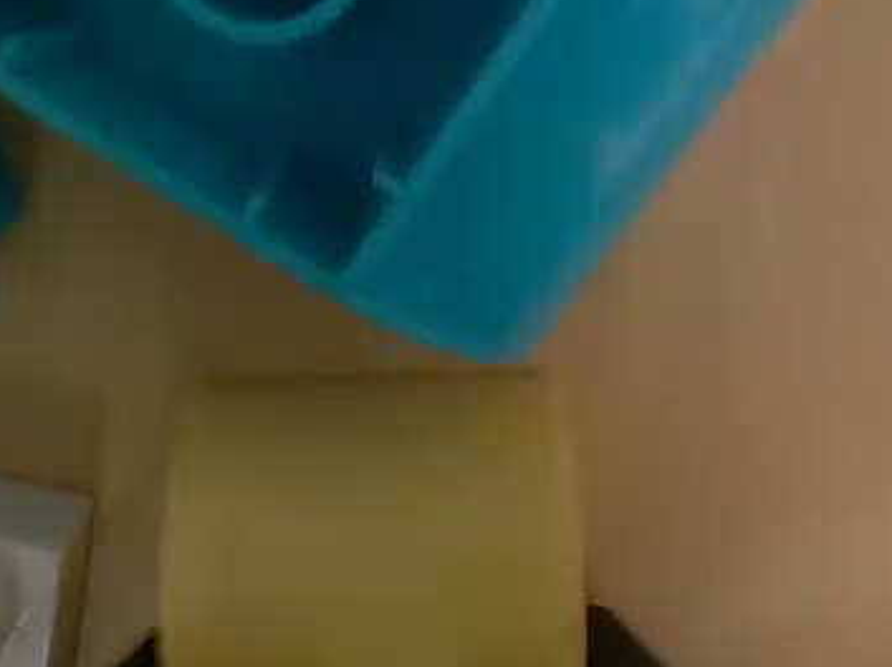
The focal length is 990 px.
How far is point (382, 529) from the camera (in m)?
0.07
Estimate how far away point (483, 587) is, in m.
0.07
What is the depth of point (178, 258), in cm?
8.4
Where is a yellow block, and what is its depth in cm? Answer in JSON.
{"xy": [372, 519], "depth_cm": 7.1}
